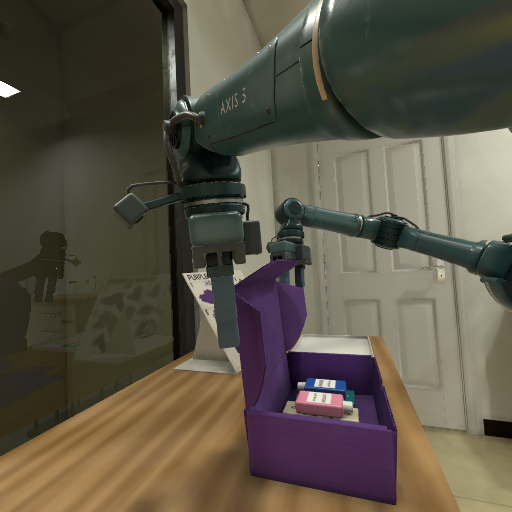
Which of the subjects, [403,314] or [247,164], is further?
[403,314]

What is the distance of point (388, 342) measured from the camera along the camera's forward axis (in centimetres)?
182.5

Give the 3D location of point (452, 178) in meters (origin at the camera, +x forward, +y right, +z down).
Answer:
(1.718, 1.246, -0.491)

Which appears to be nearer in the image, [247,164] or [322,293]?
[247,164]

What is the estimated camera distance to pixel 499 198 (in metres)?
1.644

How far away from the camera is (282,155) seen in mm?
2098

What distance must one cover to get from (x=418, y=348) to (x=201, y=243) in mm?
1989

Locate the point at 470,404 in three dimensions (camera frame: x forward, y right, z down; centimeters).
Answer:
(165.3, 130.9, 90.6)

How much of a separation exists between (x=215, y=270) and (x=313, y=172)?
1918mm

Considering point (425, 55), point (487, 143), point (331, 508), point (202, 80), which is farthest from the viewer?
point (487, 143)

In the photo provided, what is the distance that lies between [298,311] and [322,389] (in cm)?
17.1

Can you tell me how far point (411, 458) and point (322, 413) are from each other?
12.5 cm

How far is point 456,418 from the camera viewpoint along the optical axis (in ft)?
5.536

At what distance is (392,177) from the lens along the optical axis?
72.86 inches

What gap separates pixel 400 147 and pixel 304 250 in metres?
1.649

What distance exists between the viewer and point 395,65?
84 mm

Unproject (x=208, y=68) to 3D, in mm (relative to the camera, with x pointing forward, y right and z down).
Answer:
(1190, -209, -824)

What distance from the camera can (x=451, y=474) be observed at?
134.5 centimetres

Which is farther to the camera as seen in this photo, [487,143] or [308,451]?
[487,143]

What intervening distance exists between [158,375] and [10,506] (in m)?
0.394

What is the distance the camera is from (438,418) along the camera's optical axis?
5.639ft

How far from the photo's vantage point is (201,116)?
0.724 ft

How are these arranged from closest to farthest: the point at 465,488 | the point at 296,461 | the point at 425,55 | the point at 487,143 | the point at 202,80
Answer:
the point at 425,55 → the point at 296,461 → the point at 202,80 → the point at 465,488 → the point at 487,143
